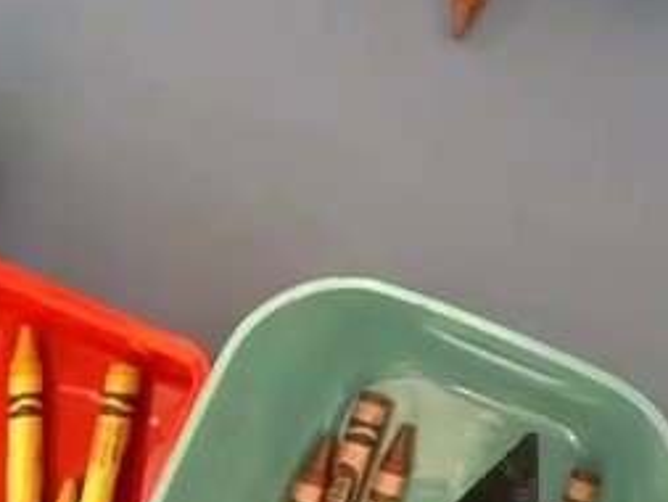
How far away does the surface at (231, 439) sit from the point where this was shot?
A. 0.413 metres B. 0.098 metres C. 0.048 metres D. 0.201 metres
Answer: D
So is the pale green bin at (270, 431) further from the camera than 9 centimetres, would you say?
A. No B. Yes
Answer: B
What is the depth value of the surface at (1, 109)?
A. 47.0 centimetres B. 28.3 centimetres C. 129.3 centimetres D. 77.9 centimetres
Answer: B
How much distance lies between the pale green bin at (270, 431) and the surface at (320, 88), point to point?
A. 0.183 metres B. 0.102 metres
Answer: B
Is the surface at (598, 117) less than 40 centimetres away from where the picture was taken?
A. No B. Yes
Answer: B
